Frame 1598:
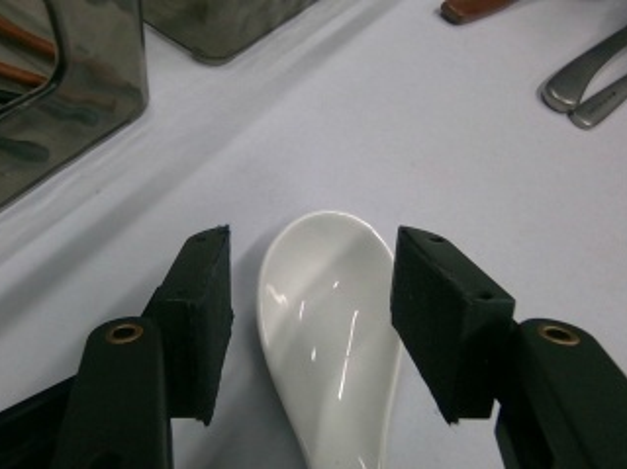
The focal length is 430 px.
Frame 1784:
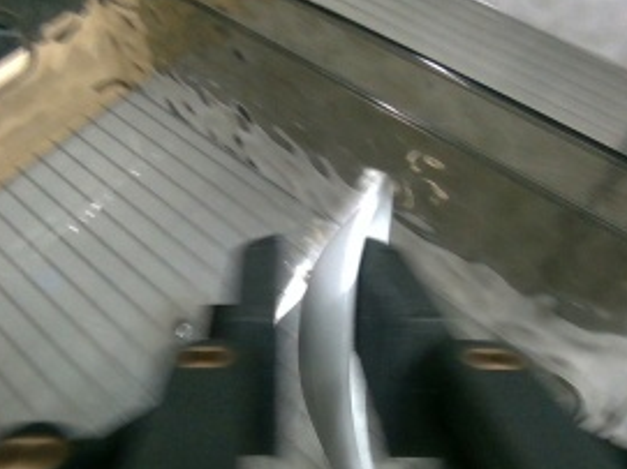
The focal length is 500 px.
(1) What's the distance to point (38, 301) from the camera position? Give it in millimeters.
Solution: 190
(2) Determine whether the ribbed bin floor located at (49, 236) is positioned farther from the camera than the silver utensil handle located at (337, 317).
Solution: Yes.
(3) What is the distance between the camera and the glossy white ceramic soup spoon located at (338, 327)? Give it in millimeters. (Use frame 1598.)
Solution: 116
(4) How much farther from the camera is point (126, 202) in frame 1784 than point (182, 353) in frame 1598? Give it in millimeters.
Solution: 146
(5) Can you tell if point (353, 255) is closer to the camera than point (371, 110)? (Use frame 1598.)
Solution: Yes.
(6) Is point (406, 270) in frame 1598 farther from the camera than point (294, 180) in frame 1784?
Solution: No.
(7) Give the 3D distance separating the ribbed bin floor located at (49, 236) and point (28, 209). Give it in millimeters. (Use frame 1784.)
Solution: 19
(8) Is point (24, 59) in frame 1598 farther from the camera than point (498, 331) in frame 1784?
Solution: No.
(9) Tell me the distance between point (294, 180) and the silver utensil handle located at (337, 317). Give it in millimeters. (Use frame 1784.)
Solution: 130
